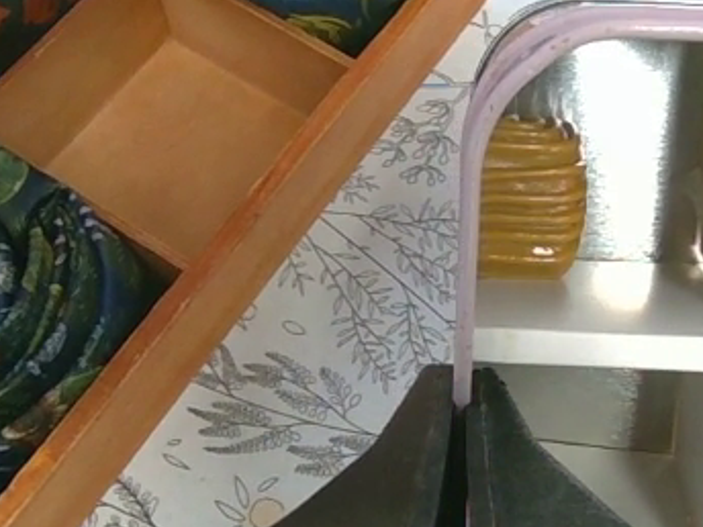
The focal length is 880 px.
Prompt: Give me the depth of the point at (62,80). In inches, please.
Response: 11.9

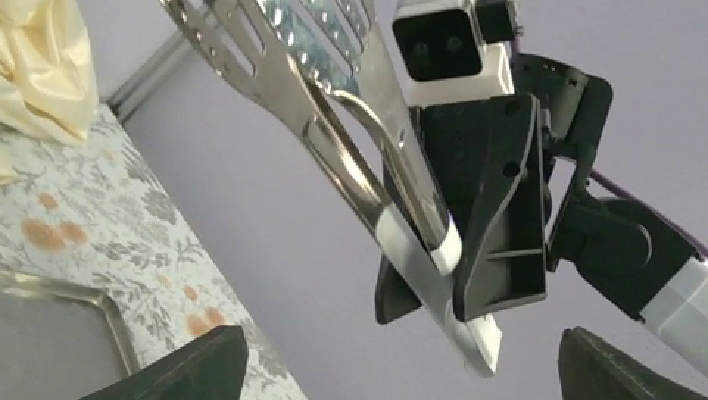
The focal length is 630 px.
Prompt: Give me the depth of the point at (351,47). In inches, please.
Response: 7.4

